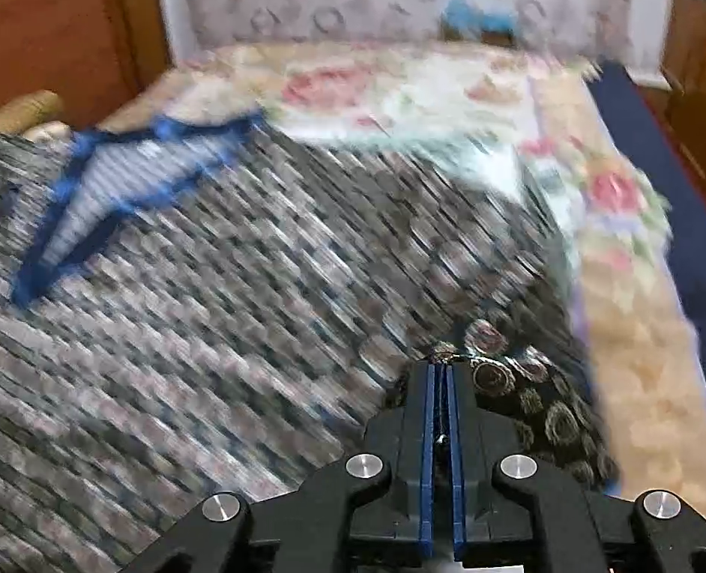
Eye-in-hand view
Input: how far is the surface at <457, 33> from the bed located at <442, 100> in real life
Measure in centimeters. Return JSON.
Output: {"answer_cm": 91.9}
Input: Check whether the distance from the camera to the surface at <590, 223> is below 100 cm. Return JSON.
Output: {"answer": true}
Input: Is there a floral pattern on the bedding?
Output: Yes, the bedding has pink flowers on it.
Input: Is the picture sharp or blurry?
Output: Much of it is blurry, while the gripper looks fairly sharp.
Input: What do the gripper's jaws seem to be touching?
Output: They seem to be at a dark piece of fabric with a round pattern, though it's hard to tell if they're gripping it.
